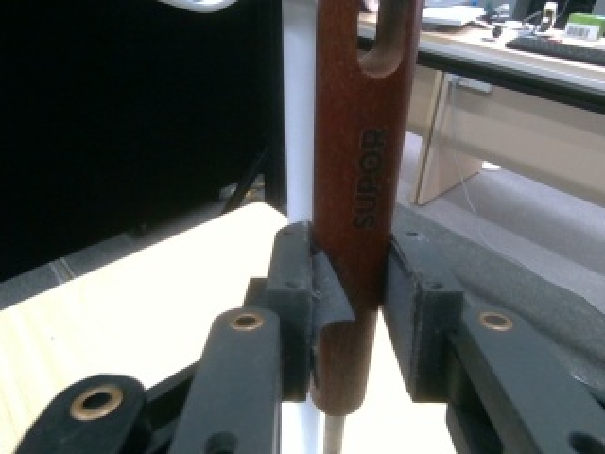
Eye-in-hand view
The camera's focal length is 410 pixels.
Looking through the camera, the surface at (282, 260) is about 8.6 centimetres away.
From the viewpoint of this photo, the surface at (133, 93) is 104.9 centimetres away.
Of the surface at (358, 139) and the keyboard at (583, 52), the more distant from the viewpoint is the keyboard at (583, 52).
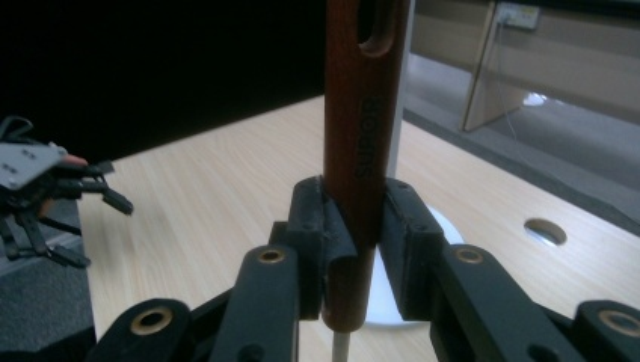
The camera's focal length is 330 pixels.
Looking through the camera, the handle at (361, 142) is about 8.4 centimetres away.
From the viewpoint of this photo, the surface at (400, 211) is 8.3 centimetres away.
Of the surface at (364, 281) and the surface at (482, 58), the more distant from the viewpoint is the surface at (482, 58).
